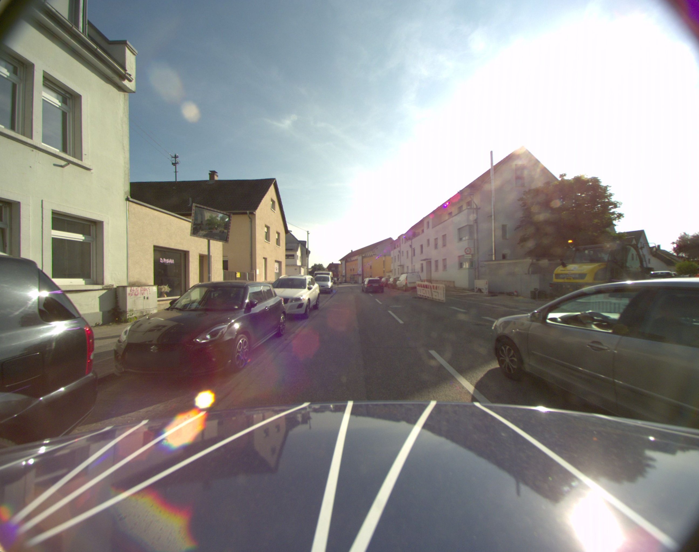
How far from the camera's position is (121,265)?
7.64m

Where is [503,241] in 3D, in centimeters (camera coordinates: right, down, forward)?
(1421, -343, 2290)

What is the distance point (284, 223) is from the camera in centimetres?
2467

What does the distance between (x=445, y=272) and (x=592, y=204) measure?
42.9 ft

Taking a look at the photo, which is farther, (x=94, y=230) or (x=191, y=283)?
(x=191, y=283)

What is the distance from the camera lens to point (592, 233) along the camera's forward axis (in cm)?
1902

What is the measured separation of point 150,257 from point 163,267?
11.9ft

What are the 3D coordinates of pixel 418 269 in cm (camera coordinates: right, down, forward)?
(1039, -141, 3798)

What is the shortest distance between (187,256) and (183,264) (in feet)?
1.20

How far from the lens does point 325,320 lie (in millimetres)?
9758

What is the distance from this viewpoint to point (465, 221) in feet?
76.8

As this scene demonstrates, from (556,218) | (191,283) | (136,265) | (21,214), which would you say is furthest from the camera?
(556,218)

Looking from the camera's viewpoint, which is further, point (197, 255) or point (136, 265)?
point (197, 255)

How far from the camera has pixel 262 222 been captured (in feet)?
62.6

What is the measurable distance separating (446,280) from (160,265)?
25573 millimetres

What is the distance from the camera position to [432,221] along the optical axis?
31.8m

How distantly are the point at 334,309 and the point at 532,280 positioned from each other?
38.7 ft

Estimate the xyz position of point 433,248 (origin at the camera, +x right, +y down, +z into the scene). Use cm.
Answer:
(1060, -383, 3161)

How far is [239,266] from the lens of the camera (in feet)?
58.6

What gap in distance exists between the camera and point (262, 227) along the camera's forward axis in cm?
1891

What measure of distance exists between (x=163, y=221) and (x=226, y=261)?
9030 millimetres

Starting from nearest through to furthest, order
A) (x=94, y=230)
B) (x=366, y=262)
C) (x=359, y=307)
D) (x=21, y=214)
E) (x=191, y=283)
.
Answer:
(x=21, y=214) → (x=94, y=230) → (x=191, y=283) → (x=359, y=307) → (x=366, y=262)
